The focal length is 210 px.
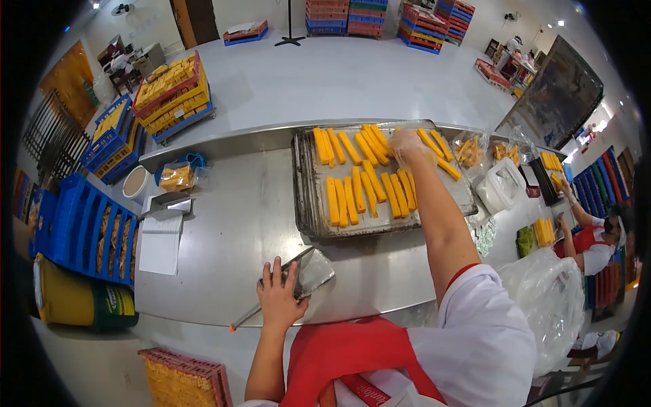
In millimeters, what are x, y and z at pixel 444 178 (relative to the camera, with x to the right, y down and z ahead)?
(343, -94, 557)

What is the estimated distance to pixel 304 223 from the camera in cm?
51.4

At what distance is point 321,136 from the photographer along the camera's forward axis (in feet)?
1.882

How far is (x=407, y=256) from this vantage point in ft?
1.937

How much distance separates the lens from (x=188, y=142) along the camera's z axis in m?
1.737

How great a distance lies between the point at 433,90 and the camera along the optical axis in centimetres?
223.5

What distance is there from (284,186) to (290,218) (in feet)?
0.387

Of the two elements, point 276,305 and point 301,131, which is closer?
point 276,305

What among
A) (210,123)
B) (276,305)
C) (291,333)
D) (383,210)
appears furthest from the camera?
(210,123)

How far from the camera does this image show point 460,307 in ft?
0.676

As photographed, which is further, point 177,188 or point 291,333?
point 291,333

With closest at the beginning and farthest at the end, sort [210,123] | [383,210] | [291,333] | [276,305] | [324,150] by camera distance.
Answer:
[276,305], [383,210], [324,150], [291,333], [210,123]

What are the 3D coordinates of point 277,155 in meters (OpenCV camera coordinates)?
(-0.187, -0.193, 0.708)

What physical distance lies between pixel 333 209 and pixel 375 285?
0.269m

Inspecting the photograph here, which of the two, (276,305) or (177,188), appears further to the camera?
(177,188)

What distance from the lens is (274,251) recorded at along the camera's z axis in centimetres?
58.3

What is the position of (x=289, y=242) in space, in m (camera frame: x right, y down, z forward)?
(-0.120, 0.096, 0.592)

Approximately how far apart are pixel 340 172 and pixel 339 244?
0.203m

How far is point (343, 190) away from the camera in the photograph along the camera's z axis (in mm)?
506

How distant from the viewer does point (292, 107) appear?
205.4 cm

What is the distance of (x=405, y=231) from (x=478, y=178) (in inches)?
18.90

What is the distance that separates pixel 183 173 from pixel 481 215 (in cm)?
113.1

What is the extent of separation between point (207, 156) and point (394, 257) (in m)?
0.756
